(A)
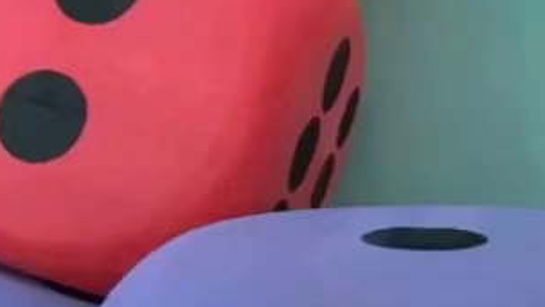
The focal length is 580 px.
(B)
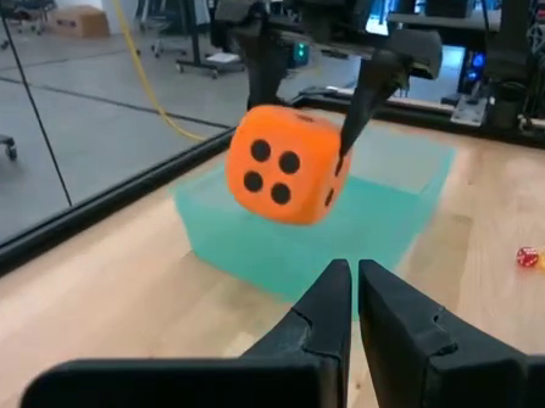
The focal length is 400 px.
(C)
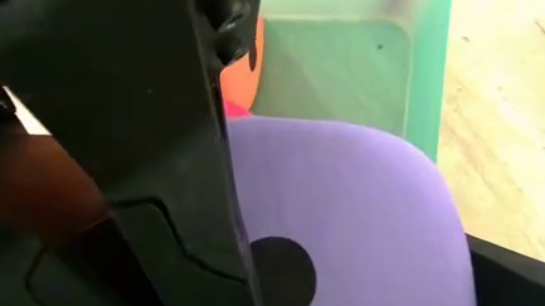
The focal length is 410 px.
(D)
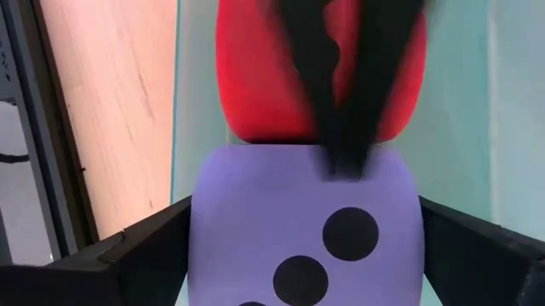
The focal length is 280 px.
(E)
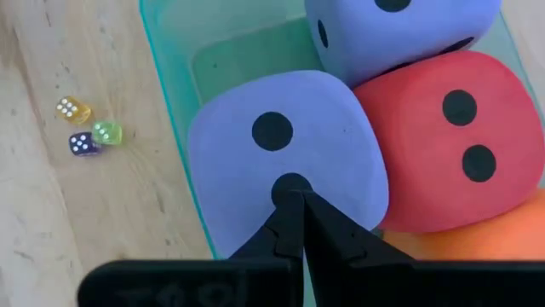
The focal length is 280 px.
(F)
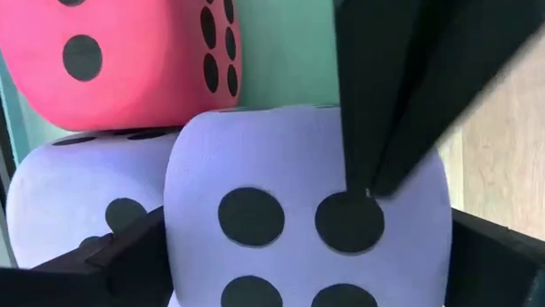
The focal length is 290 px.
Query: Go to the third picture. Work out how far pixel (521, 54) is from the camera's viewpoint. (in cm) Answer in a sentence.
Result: Seen from the camera, pixel (521, 54) lies at a depth of 24.1 cm.
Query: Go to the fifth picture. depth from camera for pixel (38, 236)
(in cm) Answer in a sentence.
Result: In camera coordinates, pixel (38, 236) has a depth of 17.7 cm.
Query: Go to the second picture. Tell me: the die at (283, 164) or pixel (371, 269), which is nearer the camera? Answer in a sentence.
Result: Of the die at (283, 164) and pixel (371, 269), the one in front from the camera's view is pixel (371, 269).
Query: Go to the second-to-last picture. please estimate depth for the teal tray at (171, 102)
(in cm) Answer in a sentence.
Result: From the lens, the teal tray at (171, 102) is about 18.9 cm away.
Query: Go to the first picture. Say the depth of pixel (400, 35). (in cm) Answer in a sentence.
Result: In camera coordinates, pixel (400, 35) has a depth of 15.9 cm.
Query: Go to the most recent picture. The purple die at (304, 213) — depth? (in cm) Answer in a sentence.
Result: The z-distance from the camera to the purple die at (304, 213) is 7.5 cm.
